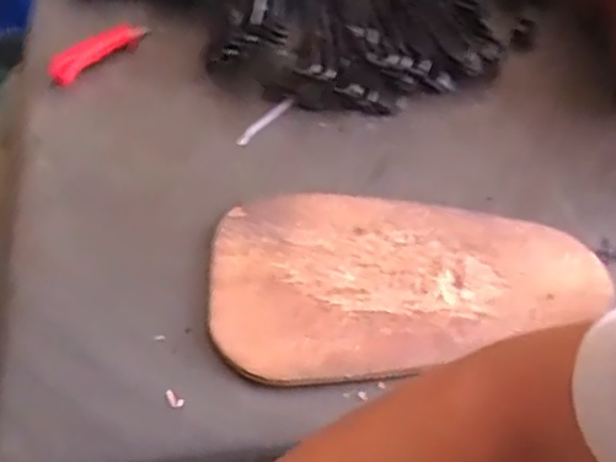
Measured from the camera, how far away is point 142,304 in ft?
2.151

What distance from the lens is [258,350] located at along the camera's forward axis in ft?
2.058

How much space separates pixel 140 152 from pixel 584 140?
1.587 feet

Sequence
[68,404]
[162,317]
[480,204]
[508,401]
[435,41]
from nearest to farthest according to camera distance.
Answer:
[508,401]
[68,404]
[162,317]
[480,204]
[435,41]

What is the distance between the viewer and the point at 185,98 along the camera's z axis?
847mm

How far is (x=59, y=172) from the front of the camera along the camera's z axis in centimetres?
74.1

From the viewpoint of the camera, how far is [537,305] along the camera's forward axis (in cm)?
67.6

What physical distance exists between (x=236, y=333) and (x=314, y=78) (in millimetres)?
319

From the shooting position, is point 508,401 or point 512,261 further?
point 512,261

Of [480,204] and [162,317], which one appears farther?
[480,204]

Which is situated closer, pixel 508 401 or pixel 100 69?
pixel 508 401

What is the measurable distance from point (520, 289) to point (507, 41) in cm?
37.6

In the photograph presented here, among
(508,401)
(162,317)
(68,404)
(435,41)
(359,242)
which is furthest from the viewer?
(435,41)

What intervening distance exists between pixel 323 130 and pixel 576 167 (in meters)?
0.278

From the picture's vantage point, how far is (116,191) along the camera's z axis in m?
0.729

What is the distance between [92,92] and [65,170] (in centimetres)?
14.7

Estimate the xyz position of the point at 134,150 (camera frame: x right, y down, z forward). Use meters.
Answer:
(-0.170, -0.079, 0.760)

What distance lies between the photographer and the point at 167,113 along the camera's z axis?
81.4 cm

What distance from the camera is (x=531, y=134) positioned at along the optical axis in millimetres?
861

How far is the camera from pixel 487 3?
3.203 feet

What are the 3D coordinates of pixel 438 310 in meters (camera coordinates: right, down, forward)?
(0.112, 0.068, 0.665)

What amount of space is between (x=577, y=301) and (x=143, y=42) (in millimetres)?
546

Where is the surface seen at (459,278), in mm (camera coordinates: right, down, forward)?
(135, 42, 691)
